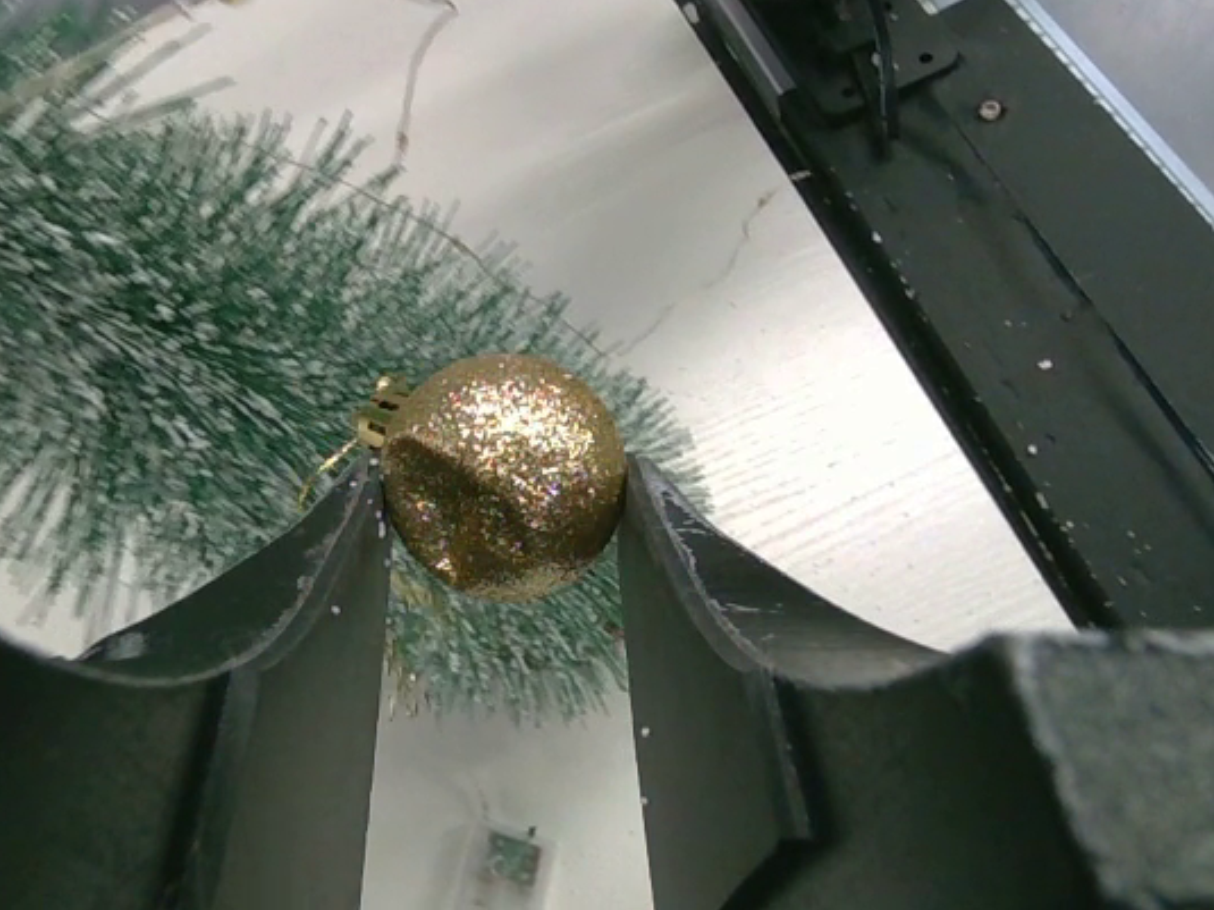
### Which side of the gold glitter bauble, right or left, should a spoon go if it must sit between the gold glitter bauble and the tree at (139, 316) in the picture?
left

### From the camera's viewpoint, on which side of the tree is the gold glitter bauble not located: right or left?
left

